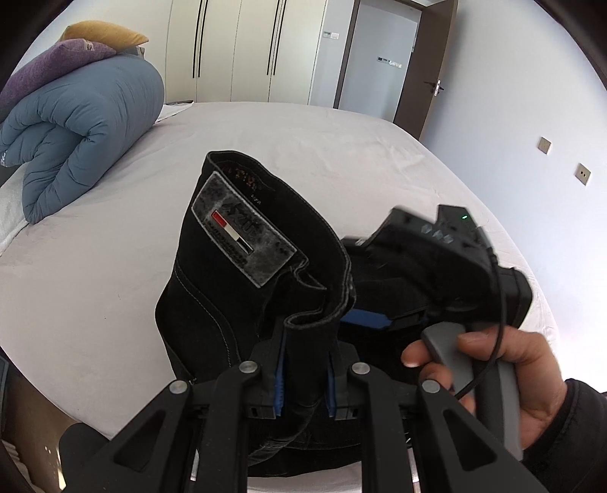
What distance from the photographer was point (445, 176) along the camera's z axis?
2.192ft

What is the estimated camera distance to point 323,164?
1.832ft

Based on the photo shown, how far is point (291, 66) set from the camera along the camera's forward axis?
6.540 feet

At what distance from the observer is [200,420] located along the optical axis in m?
0.061

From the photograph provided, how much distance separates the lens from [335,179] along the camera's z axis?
1.671 feet

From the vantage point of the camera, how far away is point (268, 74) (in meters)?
2.032

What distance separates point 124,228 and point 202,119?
75.9 centimetres

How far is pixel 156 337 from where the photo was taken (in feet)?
0.705

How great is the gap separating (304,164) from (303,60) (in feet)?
8.186

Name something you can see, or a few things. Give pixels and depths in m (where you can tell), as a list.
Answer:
- room door [426,69]
- rolled blue duvet [82,128]
- white bed [360,151]: 0.680 m
- black pants [242,266]: 0.124 m
- grey label [242,243]
- purple pillow [49,68]

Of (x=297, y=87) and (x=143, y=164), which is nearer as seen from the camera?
(x=143, y=164)

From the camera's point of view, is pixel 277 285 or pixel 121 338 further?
pixel 121 338

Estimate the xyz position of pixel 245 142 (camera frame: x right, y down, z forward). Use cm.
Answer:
(-16.9, -35.0, 62.4)

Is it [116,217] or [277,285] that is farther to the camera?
[116,217]

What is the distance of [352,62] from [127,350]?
3744mm

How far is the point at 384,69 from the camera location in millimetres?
2419

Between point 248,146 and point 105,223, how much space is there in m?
0.433

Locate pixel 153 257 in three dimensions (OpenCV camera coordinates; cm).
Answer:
(-21.8, -0.2, 29.3)
